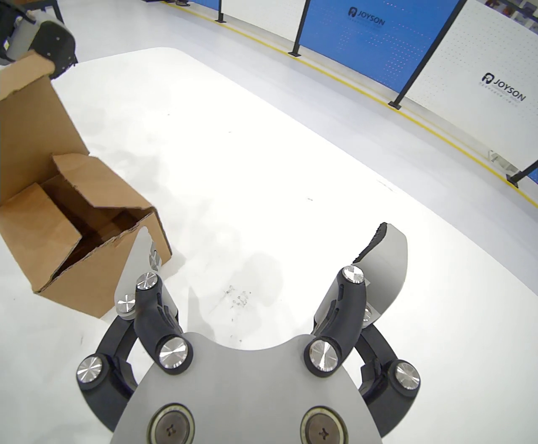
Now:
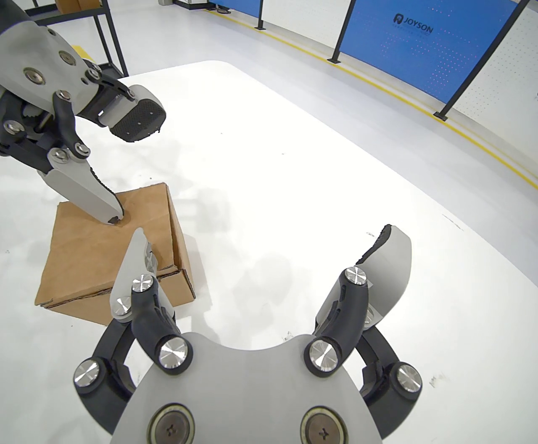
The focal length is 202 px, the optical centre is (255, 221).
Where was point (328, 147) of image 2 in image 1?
[276, 124]
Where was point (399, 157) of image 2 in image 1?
[359, 144]
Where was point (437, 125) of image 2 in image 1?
[392, 114]
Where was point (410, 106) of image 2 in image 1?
[367, 97]
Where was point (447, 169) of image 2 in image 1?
[401, 153]
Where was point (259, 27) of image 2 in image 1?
[220, 20]
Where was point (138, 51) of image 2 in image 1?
[90, 44]
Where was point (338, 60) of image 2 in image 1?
[298, 53]
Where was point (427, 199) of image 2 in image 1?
[364, 165]
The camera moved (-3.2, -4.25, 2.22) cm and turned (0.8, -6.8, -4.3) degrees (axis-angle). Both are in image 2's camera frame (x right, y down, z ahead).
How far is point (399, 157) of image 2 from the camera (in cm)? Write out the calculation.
Match in image 1: (359, 144)
Lens distortion: too large to triangulate
Depth ≈ 137.2 cm
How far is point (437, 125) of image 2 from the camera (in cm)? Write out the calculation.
Match in image 1: (392, 114)
Lens distortion: too large to triangulate
Depth ≈ 167.3 cm
